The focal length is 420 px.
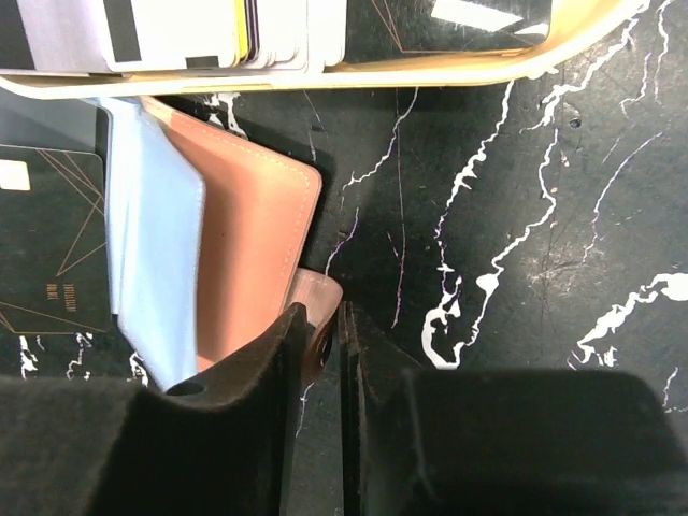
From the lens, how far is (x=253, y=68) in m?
0.120

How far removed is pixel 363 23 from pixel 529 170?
65mm

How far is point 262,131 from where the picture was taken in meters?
0.148

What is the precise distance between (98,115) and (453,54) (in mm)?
122

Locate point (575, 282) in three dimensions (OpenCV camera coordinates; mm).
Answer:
(75, 7, 136)

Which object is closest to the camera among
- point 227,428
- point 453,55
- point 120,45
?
point 227,428

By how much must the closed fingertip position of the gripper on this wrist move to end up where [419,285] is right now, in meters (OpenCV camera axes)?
(0.035, -0.008, 0.003)

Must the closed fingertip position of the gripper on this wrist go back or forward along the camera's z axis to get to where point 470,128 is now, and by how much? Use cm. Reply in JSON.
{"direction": "back", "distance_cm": 2.1}

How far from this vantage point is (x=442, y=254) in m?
0.146

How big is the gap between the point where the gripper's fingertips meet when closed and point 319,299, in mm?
12

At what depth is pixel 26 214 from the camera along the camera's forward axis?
0.542 feet

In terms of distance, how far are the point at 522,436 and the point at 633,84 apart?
121 mm

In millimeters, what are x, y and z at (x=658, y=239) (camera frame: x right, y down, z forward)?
(94, -7, 125)

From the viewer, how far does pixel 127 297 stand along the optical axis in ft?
0.557

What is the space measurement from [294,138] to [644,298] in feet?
0.411

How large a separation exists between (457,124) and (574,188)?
0.040m

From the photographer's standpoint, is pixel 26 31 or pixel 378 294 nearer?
pixel 26 31

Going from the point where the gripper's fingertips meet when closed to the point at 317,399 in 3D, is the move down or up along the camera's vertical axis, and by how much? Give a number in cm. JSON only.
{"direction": "down", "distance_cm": 4.4}

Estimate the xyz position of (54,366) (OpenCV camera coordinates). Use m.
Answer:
(-0.163, 0.058, 0.234)

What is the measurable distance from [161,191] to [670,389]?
182mm

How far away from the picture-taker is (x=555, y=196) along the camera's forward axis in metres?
0.129

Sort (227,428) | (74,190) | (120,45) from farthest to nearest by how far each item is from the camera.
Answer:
(74,190), (120,45), (227,428)

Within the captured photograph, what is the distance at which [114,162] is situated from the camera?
0.152 meters

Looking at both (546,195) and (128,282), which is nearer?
(546,195)

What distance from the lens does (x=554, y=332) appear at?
14.4 cm

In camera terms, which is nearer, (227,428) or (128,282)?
(227,428)

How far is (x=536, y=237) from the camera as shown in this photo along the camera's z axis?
135 mm
